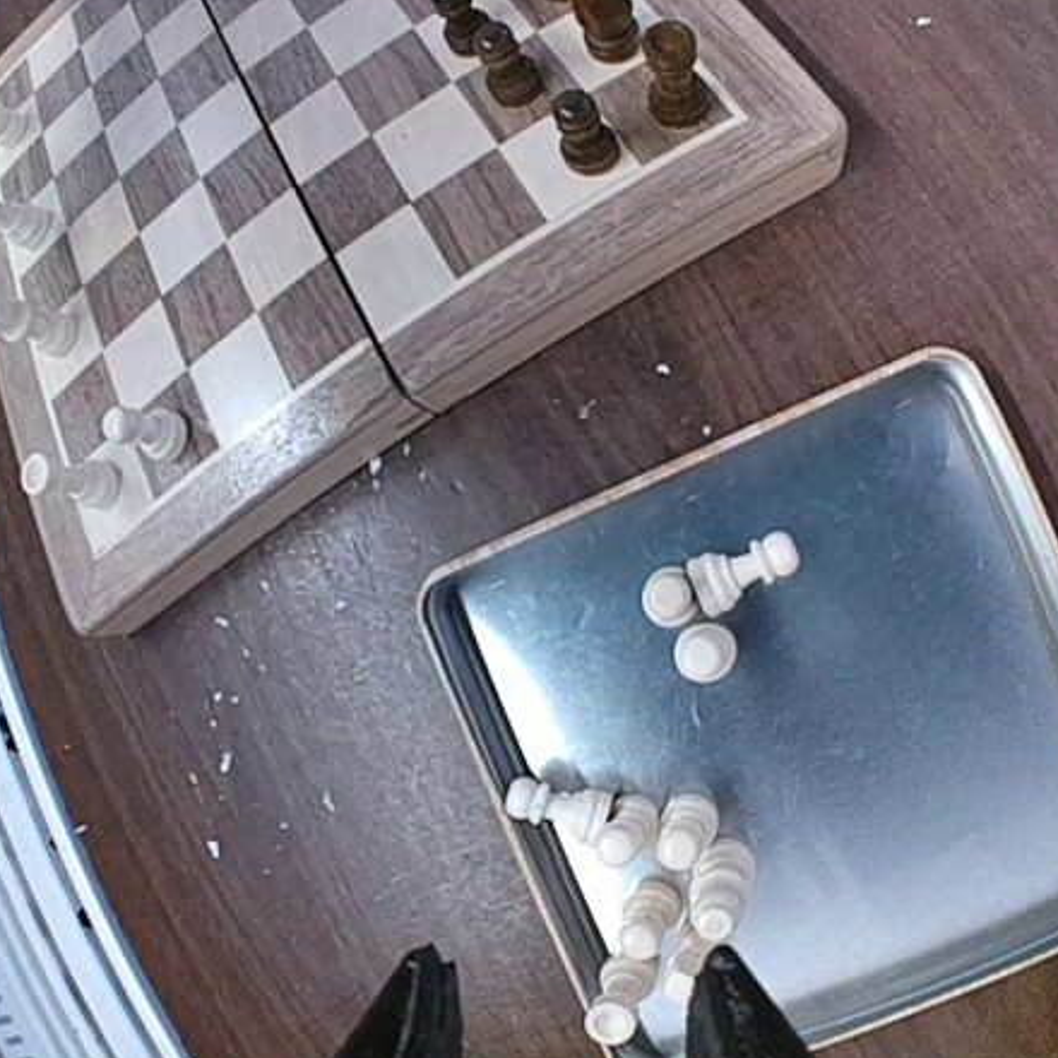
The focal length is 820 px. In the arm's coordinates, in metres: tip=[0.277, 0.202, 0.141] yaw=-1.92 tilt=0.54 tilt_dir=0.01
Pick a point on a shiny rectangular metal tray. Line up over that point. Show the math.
Shiny rectangular metal tray: at (912, 739)
Going straight down, the gripper lands at: (666, 785)
Offset right in the picture ≈ 0.069 m
Offset up in the picture ≈ 0.011 m
Picture right, in the arm's axes = (cos(yaw), sin(yaw)) = (cos(-1.92), sin(-1.92)) = (-0.342, -0.940)
Picture up, in the arm's axes = (-sin(yaw), cos(yaw)) = (0.940, -0.342)
Move = offset right × picture right + offset up × picture up = 0.069 × (-0.342, -0.940) + 0.011 × (0.940, -0.342) = (-0.013, -0.069) m
New position = tip + move = (0.277, 0.202) + (-0.013, -0.069) = (0.264, 0.133) m
Length of the move = √((-0.013)² + (-0.069)²) = 0.070 m
Already lined up (within 0.02 m)? 0.070 ≥ 0.02, so no
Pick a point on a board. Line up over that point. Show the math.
Board: at (318, 241)
Going straight down, the gripper lands at: (666, 785)
Offset right in the picture ≈ -0.094 m
Offset up in the picture ≈ 0.158 m
Picture right, in the arm's axes = (cos(yaw), sin(yaw)) = (cos(-1.92), sin(-1.92)) = (-0.342, -0.940)
Picture up, in the arm's axes = (-sin(yaw), cos(yaw)) = (0.940, -0.342)
Move = offset right × picture right + offset up × picture up = -0.094 × (-0.342, -0.940) + 0.158 × (0.940, -0.342) = (0.181, 0.034) m
New position = tip + move = (0.277, 0.202) + (0.181, 0.034) = (0.458, 0.236) m
Length of the move = √(0.181² + 0.034²) = 0.184 m
Already lined up (within 0.02 m)? 0.184 ≥ 0.02, so no
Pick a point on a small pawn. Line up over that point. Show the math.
Small pawn: at (590, 150)
Going straight down, the gripper lands at: (666, 785)
Offset right in the picture ≈ -0.010 m
Offset up in the picture ≈ 0.168 m
Picture right, in the arm's axes = (cos(yaw), sin(yaw)) = (cos(-1.92), sin(-1.92)) = (-0.342, -0.940)
Picture up, in the arm's axes = (-sin(yaw), cos(yaw)) = (0.940, -0.342)
Move = offset right × picture right + offset up × picture up = -0.010 × (-0.342, -0.940) + 0.168 × (0.940, -0.342) = (0.161, -0.048) m
New position = tip + move = (0.277, 0.202) + (0.161, -0.048) = (0.438, 0.154) m
Length of the move = √(0.161² + (-0.048)²) = 0.168 m
Already lined up (within 0.02 m)? 0.168 ≥ 0.02, so no
